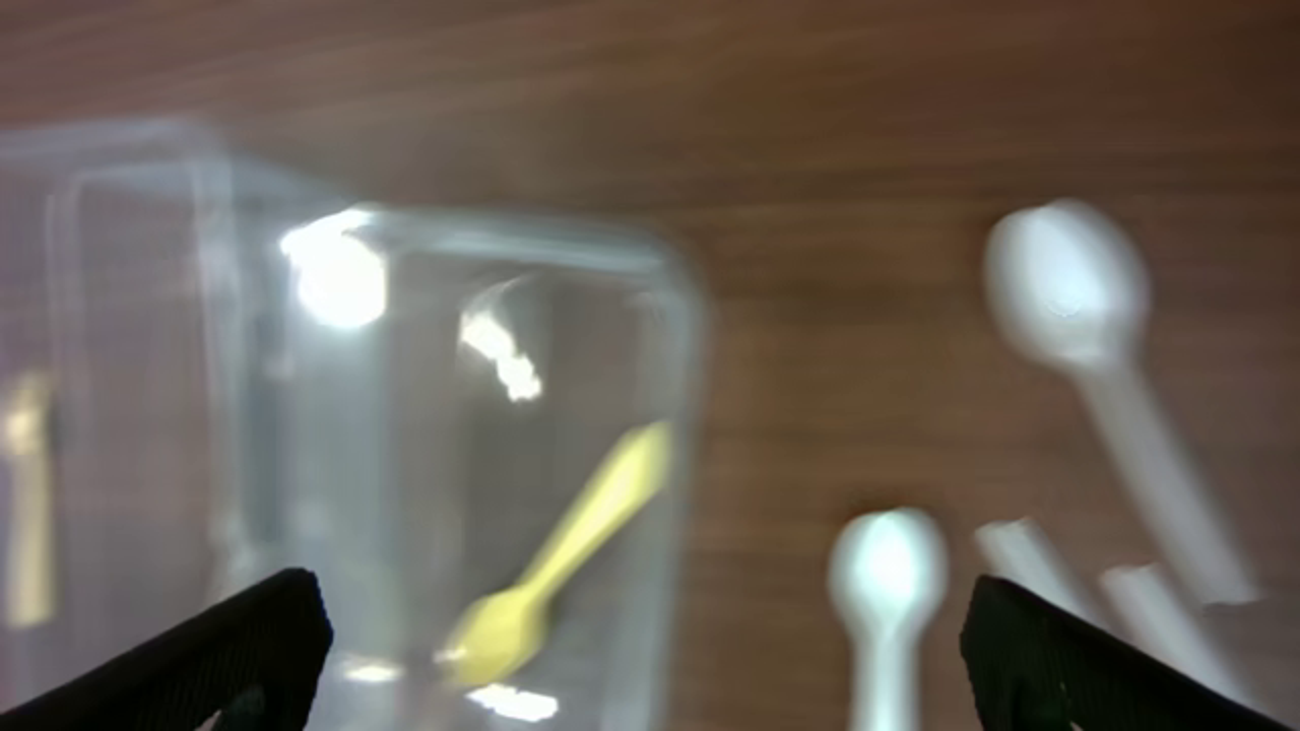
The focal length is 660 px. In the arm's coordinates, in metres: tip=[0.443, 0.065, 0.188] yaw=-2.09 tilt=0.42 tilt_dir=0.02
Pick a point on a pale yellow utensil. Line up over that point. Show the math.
Pale yellow utensil: pixel (494, 642)
Spot straight below the gripper: (747, 411)
Offset right in the image ≈ -0.123 m
Offset up in the image ≈ -0.121 m
Image right, in the arm's axes = (cos(yaw), sin(yaw)) = (cos(-2.09), sin(-2.09)) = (-0.496, -0.868)
Image up, in the arm's axes = (-sin(yaw), cos(yaw)) = (0.868, -0.496)
Move = offset right * image right + offset up * image up = -0.123 * (-0.496, -0.868) + (-0.121) * (0.868, -0.496) = (-0.044, 0.167) m
Target = tip + move = (0.443, 0.065) + (-0.044, 0.167) = (0.399, 0.232) m
Distance to move = sqrt((-0.044)^2 + 0.167^2) = 0.173 m
Lined up before the move (within 0.02 m)? 0.173 >= 0.02, so no
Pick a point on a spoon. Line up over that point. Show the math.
Spoon: pixel (886, 561)
Spot straight below the gripper: (747, 411)
Offset right in the image ≈ 0.058 m
Offset up in the image ≈ -0.058 m
Image right, in the arm's axes = (cos(yaw), sin(yaw)) = (cos(-2.09), sin(-2.09)) = (-0.496, -0.868)
Image up, in the arm's axes = (-sin(yaw), cos(yaw)) = (0.868, -0.496)
Move = offset right * image right + offset up * image up = 0.058 * (-0.496, -0.868) + (-0.058) * (0.868, -0.496) = (-0.079, -0.022) m
Target = tip + move = (0.443, 0.065) + (-0.079, -0.022) = (0.364, 0.043) m
Distance to move = sqrt((-0.079)^2 + (-0.022)^2) = 0.082 m
Lined up before the move (within 0.02 m)? 0.082 >= 0.02, so no
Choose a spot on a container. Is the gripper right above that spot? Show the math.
Container: pixel (354, 376)
Spot straight below the gripper: (747, 411)
Offset right in the image ≈ -0.199 m
Offset up in the image ≈ 0.011 m
Image right, in the arm's axes = (cos(yaw), sin(yaw)) = (cos(-2.09), sin(-2.09)) = (-0.496, -0.868)
Image up, in the arm's axes = (-sin(yaw), cos(yaw)) = (0.868, -0.496)
Move = offset right * image right + offset up * image up = -0.199 * (-0.496, -0.868) + 0.011 * (0.868, -0.496) = (0.108, 0.167) m
Target = tip + move = (0.443, 0.065) + (0.108, 0.167) = (0.551, 0.232) m
Distance to move = sqrt(0.108^2 + 0.167^2) = 0.199 m
Lined up (within 0.02 m)? 0.199 >= 0.02, so no
